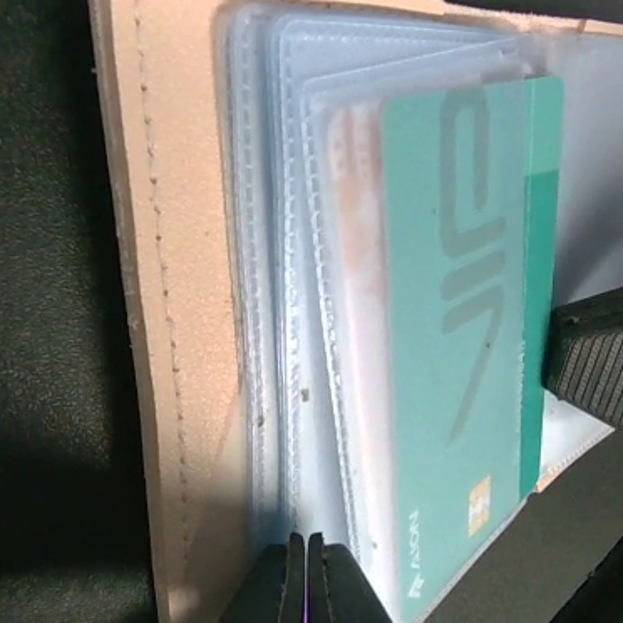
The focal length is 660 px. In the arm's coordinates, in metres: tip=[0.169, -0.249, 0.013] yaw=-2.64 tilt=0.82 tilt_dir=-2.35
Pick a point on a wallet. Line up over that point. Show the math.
Wallet: pixel (163, 2)
Going straight down, the gripper lands at: (275, 560)
Error right in the image ≈ -0.021 m
Error up in the image ≈ 0.072 m
Image right, in the arm's axes = (cos(yaw), sin(yaw)) = (cos(-2.64), sin(-2.64)) = (-0.877, -0.481)
Image up, in the arm's axes = (-sin(yaw), cos(yaw)) = (0.481, -0.877)
Move = error right × image right + error up × image up = -0.021 × (-0.877, -0.481) + 0.072 × (0.481, -0.877) = (0.053, -0.053) m
Goal = tip + move = (0.169, -0.249) + (0.053, -0.053) = (0.222, -0.302) m
Distance to move = √(0.053² + (-0.053)²) = 0.075 m
Lined up before the move (within 0.02 m)? 0.075 ≥ 0.02, so no
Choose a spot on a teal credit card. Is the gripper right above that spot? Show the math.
Teal credit card: pixel (469, 153)
Going straight down, the gripper lands at: (275, 560)
Error right in the image ≈ 0.032 m
Error up in the image ≈ 0.060 m
Image right, in the arm's axes = (cos(yaw), sin(yaw)) = (cos(-2.64), sin(-2.64)) = (-0.877, -0.481)
Image up, in the arm's axes = (-sin(yaw), cos(yaw)) = (0.481, -0.877)
Move = error right × image right + error up × image up = 0.032 × (-0.877, -0.481) + 0.060 × (0.481, -0.877) = (0.001, -0.068) m
Goal = tip + move = (0.169, -0.249) + (0.001, -0.068) = (0.170, -0.317) m
Distance to move = √(0.001² + (-0.068)²) = 0.068 m
Lined up (within 0.02 m)? 0.068 ≥ 0.02, so no
